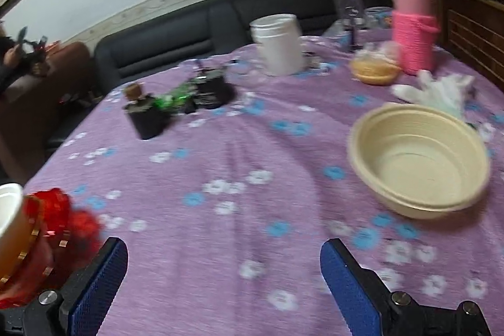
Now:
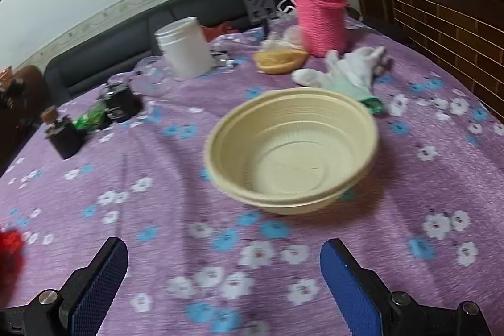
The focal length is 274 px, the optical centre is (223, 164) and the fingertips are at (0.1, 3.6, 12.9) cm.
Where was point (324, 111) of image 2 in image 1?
[436, 129]
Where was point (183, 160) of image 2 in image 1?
[305, 157]
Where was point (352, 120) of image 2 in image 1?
[462, 143]
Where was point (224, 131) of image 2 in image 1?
[363, 134]
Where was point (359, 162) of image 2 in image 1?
[475, 181]
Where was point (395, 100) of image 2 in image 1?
[483, 127]
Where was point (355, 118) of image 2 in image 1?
[466, 142]
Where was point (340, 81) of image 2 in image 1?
[439, 102]
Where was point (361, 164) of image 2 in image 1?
[480, 183]
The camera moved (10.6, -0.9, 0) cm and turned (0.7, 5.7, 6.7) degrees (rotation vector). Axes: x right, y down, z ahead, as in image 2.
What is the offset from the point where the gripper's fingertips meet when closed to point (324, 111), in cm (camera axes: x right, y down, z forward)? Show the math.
Match in image 1: (436, 129)
Lens distortion: too large to triangulate
Estimated depth ≈ 25.7 cm
Right of the camera ≈ 10.1 cm
Down from the camera ≈ -5.3 cm
From the fingertips = (right, down, depth) - fingertips = (10.1, -5.3, 25.7) - (0.1, 3.6, 12.9) = (10.0, -8.9, 12.8) cm
Would the fingertips close on that exact spot? no
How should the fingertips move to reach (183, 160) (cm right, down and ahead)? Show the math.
Match in image 1: (305, 157)
Lens distortion: small
Corrected for the turn = (305, 157) rotated by (-0.7, -5.7, -6.7) degrees = (275, 153)
Parallax in x = 275 - 183 = 92 px
Pixels from centre = 275 - 223 = 52 px
Depth = (focal length * move right - pixels from centre * move ahead) / parallax = (274 * 10.6 - 52 * 0) / 92 = (2904.4 - 0) / 92 = 2904.4 / 92 = 31.6 cm
Right of the camera = (x - centre x) * depth / focal length = (183 - 223) * 31.6 / 274 = -4.6 cm
Down from the camera = (y - centre y) * depth / focal length = (160 - 164) * 31.6 / 274 = -0.5 cm
From the fingertips = (right, down, depth) - fingertips = (-4.6, -0.5, 31.6) - (0.1, 3.6, 12.9) = (-4.7, -4.1, 18.7) cm
Would the fingertips close on that exact spot? no
